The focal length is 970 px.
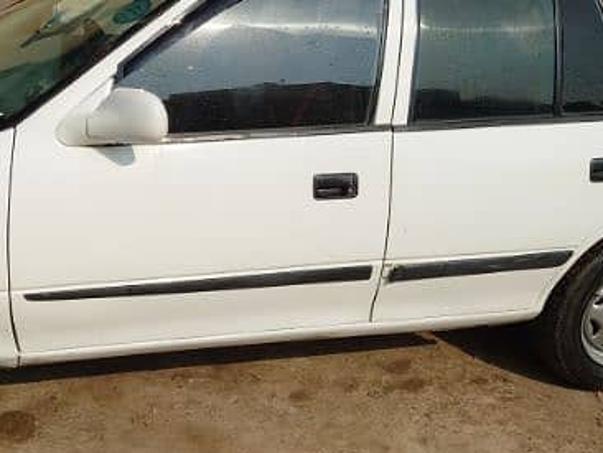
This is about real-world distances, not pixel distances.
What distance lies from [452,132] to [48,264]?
4.79 feet

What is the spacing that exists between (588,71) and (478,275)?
2.80 feet

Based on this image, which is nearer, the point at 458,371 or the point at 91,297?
the point at 91,297

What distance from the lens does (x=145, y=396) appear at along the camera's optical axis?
3.61m

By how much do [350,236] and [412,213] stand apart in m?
0.24

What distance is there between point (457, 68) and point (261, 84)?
743mm

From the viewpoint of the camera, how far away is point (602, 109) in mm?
3695

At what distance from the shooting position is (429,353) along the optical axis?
4.24 metres

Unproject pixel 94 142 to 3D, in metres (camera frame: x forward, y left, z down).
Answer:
(2.89, 0.63, -0.25)

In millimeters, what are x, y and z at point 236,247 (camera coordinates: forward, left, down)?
(3190, 216, 70)

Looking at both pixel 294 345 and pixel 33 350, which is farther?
pixel 294 345

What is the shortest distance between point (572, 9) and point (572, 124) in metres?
0.44

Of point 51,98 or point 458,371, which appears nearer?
point 51,98

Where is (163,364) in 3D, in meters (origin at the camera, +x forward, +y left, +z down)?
(3.85, 0.55, 0.55)

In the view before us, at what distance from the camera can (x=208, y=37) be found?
3.11m

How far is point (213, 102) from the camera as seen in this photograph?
10.2 feet

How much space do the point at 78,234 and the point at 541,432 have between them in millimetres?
1901

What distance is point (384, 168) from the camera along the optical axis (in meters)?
3.32

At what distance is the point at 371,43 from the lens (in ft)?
10.9

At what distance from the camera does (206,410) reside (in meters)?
3.57

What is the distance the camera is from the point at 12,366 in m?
3.14
